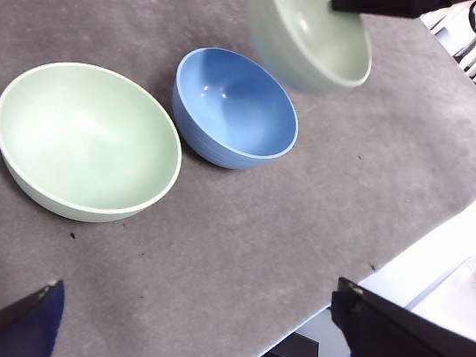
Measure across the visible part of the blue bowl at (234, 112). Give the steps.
Physical size ≈ 13.2 cm
Edge pixels: (181, 61), (277, 157)
Size in pixels = √((277 - 181)² + (157 - 61)²) = 136 px
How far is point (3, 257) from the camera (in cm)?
28.7
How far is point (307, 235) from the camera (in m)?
0.430
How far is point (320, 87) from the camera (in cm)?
37.7
